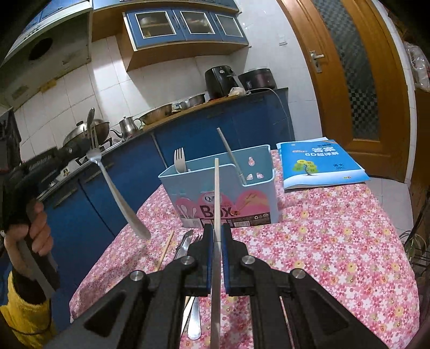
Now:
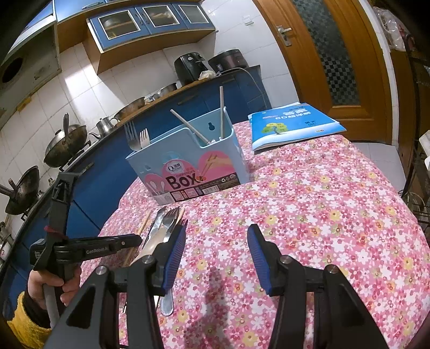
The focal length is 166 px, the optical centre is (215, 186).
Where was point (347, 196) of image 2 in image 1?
[363, 250]
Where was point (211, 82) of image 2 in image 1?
[240, 99]
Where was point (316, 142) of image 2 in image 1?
[343, 189]
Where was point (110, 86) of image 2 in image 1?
[138, 85]
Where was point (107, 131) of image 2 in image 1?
[129, 131]
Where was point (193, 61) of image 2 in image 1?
[224, 74]
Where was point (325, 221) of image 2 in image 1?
[343, 272]
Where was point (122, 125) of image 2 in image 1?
[148, 131]
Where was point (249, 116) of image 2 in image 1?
[278, 145]
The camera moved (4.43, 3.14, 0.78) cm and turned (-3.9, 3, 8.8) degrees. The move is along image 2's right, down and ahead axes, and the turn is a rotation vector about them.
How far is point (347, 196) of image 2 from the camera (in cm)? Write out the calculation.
Match in image 1: (363, 250)
Lens distortion: too large to triangulate
Depth: about 13.7 cm
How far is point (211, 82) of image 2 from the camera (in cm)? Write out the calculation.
Match in image 1: (240, 99)
Lens distortion: too large to triangulate
Depth: about 87.0 cm
